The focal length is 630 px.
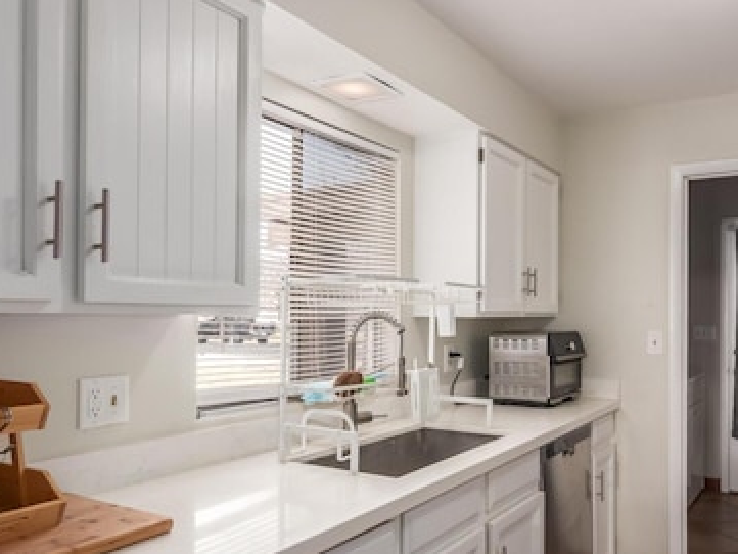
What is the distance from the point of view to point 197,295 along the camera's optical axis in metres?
1.44

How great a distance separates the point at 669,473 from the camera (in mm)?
2773

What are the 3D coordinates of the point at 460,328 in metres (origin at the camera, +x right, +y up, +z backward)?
(0.45, -0.24, -2.94)

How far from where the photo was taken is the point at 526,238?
286cm

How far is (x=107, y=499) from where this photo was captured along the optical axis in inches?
57.6

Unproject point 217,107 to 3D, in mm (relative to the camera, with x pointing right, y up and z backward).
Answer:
(-324, 376, -1499)

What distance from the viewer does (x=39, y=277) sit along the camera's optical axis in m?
1.17

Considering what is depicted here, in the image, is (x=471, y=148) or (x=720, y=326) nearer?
(x=471, y=148)

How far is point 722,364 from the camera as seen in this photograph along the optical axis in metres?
4.02

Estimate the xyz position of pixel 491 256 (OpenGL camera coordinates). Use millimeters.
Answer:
(523, 85, -2589)

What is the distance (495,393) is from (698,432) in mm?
2098

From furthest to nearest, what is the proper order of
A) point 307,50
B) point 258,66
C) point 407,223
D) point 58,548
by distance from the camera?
point 407,223 > point 307,50 > point 258,66 > point 58,548

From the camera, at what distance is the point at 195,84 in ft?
4.77

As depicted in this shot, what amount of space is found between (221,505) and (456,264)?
1472mm

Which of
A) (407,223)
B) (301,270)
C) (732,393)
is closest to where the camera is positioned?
(301,270)

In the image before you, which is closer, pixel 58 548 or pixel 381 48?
pixel 58 548

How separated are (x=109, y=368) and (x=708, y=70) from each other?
2.48 m

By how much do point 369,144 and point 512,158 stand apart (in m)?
0.67

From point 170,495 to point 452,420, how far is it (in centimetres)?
124

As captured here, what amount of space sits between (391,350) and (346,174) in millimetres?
742

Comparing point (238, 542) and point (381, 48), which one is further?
point (381, 48)

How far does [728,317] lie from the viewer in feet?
13.1

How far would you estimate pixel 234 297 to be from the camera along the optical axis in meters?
1.52
